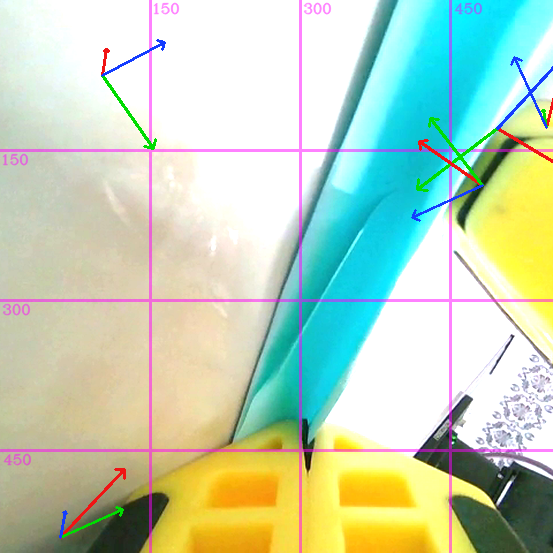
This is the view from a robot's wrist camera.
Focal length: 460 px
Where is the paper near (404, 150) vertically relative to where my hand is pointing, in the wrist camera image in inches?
Roughly 2.4 inches up.
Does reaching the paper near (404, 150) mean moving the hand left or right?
Should be right.
